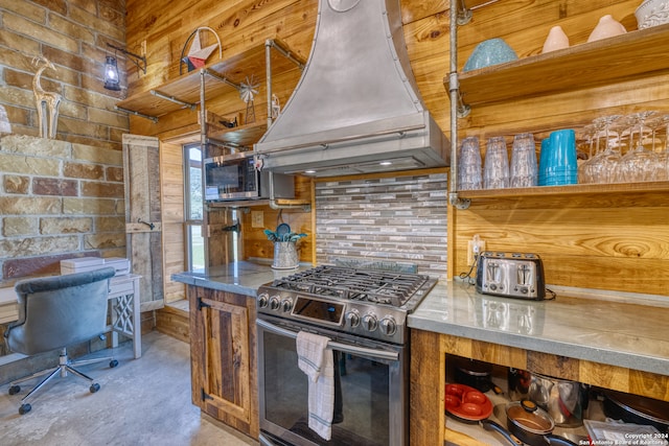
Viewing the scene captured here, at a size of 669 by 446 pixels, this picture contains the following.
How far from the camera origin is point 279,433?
1.44m

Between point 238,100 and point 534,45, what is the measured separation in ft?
6.75

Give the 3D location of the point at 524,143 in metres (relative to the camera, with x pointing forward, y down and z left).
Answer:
(1.28, -0.35, -0.83)

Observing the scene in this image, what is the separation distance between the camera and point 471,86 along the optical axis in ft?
4.44

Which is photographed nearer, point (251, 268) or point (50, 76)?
point (251, 268)

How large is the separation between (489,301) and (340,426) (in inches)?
32.9

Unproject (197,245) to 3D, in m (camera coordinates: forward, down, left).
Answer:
(3.29, 0.26, 1.54)

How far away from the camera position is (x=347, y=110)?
4.53 feet

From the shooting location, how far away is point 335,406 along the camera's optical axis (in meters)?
1.24

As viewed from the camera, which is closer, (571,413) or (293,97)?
(571,413)

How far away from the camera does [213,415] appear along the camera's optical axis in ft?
5.92

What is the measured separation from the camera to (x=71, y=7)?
9.22 feet

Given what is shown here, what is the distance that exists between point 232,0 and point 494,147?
8.12 ft

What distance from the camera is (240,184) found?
193 cm

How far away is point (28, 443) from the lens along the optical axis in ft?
5.53

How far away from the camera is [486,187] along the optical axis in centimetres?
136

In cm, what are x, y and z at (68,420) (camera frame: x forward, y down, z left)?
(187, 126, 170)

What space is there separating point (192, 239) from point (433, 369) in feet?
9.68

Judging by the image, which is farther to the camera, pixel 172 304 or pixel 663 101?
pixel 172 304

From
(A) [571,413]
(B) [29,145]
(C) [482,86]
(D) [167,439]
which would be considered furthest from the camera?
(B) [29,145]

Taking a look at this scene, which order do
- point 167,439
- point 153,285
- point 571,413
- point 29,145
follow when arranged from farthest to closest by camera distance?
point 153,285
point 29,145
point 167,439
point 571,413

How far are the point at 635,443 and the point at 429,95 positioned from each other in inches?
64.7

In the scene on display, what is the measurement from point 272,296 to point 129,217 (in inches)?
92.7
